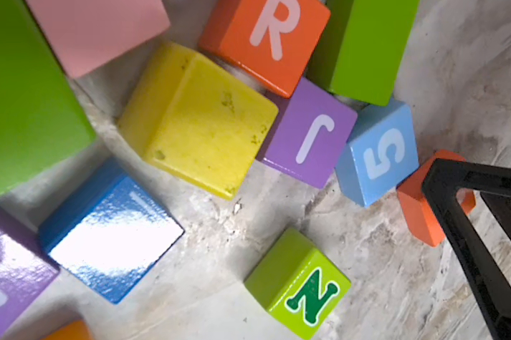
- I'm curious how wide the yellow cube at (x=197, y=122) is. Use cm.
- around 3.7 cm
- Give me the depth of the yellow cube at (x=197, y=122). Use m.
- around 0.123 m
